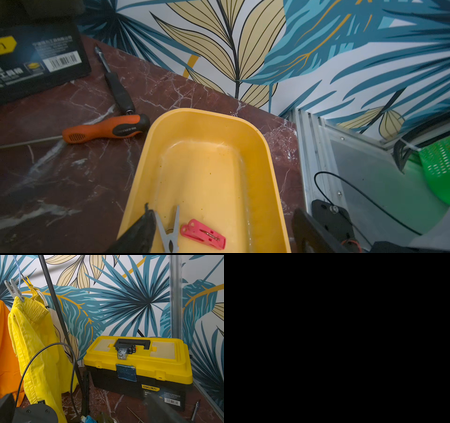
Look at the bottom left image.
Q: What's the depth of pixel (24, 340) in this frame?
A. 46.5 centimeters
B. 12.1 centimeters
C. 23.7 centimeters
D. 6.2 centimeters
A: C
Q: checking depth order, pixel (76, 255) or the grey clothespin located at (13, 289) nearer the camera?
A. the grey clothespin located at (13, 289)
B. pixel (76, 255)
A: A
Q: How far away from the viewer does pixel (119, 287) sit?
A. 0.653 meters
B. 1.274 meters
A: A
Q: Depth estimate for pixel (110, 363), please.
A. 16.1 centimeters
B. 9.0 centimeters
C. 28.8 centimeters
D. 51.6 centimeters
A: D
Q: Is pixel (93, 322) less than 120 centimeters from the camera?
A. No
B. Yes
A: B
